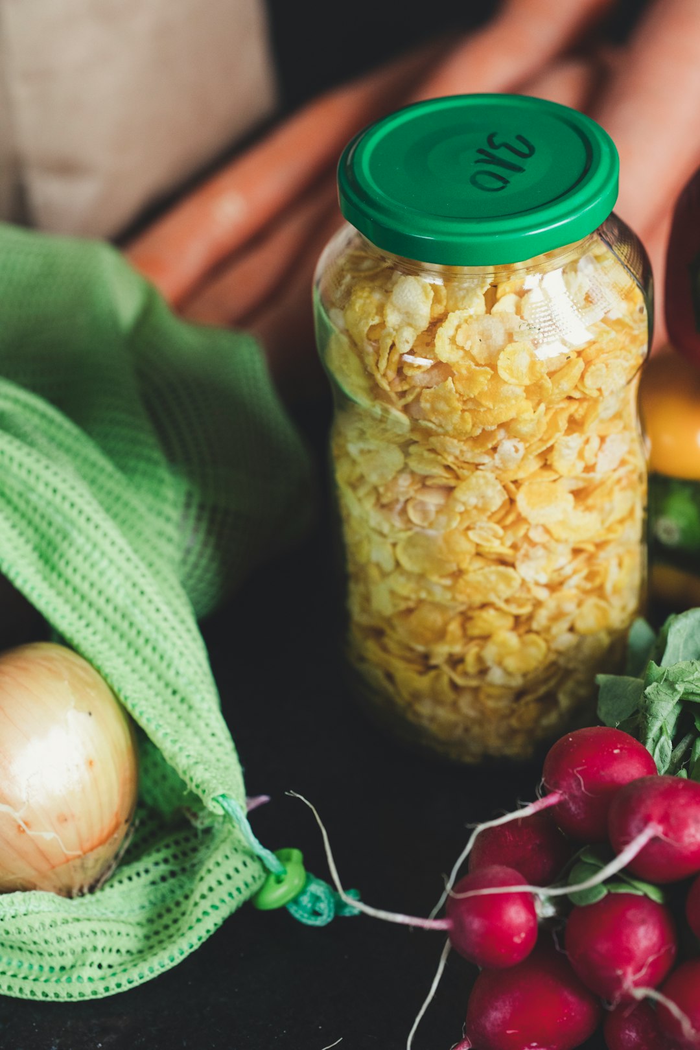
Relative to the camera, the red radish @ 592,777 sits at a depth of three hundred eighty-two millimetres.
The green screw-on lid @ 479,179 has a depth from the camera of four hundred three millimetres.
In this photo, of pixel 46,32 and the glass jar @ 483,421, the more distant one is pixel 46,32.
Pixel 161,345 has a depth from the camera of five hundred fifty-five millimetres.
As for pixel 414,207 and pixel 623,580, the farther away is pixel 623,580.
